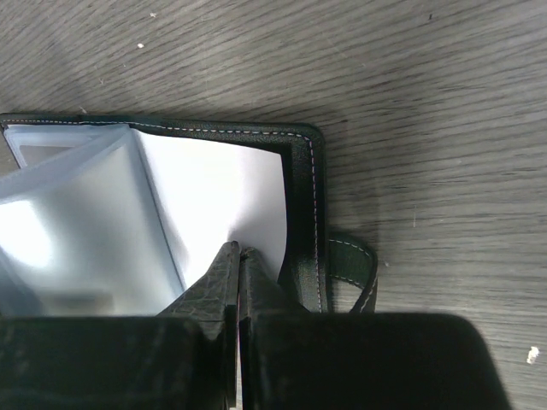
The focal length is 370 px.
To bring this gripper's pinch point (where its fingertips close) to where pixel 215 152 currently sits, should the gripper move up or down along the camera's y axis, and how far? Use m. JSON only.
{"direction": "up", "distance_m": 0.038}

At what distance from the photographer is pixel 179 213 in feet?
0.492

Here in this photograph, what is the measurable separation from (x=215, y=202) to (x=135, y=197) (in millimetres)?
34

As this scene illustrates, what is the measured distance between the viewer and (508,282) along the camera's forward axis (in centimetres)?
11.4

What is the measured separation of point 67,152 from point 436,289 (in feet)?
0.450

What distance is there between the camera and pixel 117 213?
0.138m

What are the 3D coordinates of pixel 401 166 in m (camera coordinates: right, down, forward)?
(0.036, -0.011, 0.108)

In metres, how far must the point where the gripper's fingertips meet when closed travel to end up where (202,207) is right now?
0.024

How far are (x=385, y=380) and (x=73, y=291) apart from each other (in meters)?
0.128

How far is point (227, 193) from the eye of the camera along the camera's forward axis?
133mm

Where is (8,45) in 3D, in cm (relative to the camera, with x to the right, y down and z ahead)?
(-10.8, -6.5, 14.3)

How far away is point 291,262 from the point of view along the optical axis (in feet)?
0.446

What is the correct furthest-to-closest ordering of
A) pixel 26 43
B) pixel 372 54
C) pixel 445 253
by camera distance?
pixel 26 43
pixel 445 253
pixel 372 54

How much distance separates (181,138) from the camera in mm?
129

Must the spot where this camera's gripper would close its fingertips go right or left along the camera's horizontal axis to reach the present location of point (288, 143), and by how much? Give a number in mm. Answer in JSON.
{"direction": "right", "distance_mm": 18}

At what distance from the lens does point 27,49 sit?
0.140 m

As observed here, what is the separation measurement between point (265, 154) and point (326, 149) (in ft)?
0.063

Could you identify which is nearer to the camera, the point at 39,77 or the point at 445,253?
the point at 445,253

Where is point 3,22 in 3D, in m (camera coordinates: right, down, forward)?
(-0.105, -0.072, 0.137)

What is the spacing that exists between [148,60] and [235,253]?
0.072m

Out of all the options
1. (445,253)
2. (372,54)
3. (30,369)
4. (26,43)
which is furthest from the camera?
(26,43)

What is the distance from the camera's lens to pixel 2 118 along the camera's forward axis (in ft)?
0.547

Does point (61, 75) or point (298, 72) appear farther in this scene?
point (61, 75)

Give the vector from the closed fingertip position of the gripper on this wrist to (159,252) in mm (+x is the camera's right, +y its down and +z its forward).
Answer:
(-37, 1, 13)

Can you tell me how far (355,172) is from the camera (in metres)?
0.114
